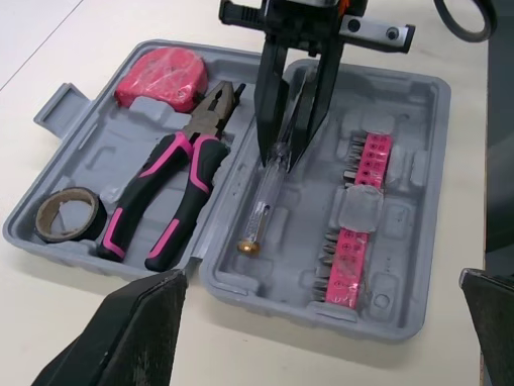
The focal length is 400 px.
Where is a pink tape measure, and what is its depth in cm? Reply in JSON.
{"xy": [161, 85], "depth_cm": 28.8}
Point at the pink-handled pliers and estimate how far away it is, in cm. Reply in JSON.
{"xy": [195, 192], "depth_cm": 23.7}
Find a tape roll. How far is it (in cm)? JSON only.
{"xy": [66, 210], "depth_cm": 24.8}
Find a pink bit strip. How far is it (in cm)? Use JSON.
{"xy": [347, 265], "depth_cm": 21.2}
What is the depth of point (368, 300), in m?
0.216
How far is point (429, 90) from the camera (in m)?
0.280
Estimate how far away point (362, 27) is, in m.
0.205
